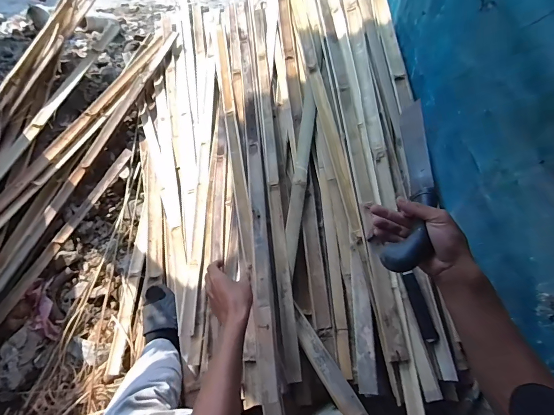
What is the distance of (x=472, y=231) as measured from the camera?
0.734 m

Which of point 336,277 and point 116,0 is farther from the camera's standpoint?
point 116,0

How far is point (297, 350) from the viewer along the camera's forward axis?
2.561 ft

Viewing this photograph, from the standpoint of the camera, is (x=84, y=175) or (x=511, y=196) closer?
(x=511, y=196)

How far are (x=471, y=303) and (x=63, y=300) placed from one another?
121.1 centimetres

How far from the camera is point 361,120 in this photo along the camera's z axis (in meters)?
0.943

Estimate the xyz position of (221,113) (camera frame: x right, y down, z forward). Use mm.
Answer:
(-206, -352, 1176)

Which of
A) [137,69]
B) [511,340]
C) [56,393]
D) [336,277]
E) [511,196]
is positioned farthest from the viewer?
[137,69]

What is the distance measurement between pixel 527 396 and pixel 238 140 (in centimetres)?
94.3

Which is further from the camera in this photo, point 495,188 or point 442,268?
point 495,188

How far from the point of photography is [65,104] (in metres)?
1.196

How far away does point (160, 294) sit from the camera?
0.977m

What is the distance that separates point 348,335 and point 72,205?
102.9 cm

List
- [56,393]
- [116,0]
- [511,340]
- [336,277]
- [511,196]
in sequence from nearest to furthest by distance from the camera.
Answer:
1. [511,340]
2. [511,196]
3. [336,277]
4. [56,393]
5. [116,0]

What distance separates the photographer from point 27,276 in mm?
1061

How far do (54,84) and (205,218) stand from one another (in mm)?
808

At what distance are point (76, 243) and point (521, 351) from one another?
4.132ft

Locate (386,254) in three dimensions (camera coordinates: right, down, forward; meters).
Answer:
(0.150, 0.064, 0.437)

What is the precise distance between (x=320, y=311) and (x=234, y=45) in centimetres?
107.1

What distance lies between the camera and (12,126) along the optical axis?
1101 millimetres

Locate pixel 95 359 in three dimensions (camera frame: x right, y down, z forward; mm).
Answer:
(-598, 500, 1059)

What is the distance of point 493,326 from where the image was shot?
407 mm

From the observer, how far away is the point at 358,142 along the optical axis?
916mm
